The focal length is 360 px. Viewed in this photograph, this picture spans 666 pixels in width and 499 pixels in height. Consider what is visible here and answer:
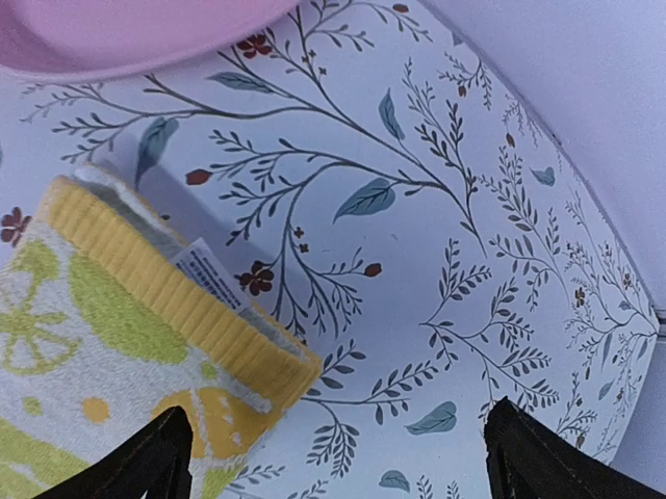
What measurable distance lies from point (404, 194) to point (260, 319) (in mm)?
89

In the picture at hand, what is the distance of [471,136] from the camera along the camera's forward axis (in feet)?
0.598

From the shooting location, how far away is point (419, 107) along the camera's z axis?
0.561 ft

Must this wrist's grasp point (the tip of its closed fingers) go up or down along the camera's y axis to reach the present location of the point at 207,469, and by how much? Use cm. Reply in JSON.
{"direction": "down", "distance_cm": 2.8}

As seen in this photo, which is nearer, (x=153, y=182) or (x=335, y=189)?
(x=153, y=182)

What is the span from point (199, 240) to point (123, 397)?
6.7 centimetres

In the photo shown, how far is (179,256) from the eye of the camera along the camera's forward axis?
11.3 cm

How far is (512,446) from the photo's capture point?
0.076 meters

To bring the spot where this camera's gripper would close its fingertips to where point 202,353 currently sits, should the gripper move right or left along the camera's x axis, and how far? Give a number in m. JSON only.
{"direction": "left", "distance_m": 0.046}

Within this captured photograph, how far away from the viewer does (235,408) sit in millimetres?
112

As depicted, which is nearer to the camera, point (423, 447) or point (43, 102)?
point (43, 102)

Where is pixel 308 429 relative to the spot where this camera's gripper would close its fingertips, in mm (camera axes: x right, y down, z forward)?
(-13, 28, 49)

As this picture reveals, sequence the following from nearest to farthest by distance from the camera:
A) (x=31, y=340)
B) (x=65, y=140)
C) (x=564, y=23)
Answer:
(x=31, y=340) < (x=65, y=140) < (x=564, y=23)

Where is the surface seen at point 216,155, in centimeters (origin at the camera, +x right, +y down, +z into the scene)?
(-4.8, -3.7, 13.6)

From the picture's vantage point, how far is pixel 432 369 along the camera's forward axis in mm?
165

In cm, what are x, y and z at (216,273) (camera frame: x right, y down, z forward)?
(-4.1, 0.9, 12.0)

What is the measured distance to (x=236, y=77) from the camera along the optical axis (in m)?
0.140

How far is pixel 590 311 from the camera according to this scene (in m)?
0.218

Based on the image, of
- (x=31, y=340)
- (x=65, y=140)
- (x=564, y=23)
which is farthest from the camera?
(x=564, y=23)

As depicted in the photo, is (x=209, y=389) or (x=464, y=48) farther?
(x=464, y=48)

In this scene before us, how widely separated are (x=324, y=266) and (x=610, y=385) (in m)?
0.286

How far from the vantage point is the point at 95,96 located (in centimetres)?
11.8

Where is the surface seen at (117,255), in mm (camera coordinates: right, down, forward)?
(-73, 3, 104)

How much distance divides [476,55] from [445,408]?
0.210 metres

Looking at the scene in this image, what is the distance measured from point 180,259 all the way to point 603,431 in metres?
0.361

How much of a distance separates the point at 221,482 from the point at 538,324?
0.195 metres

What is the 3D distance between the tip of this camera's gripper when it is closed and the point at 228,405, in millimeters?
43
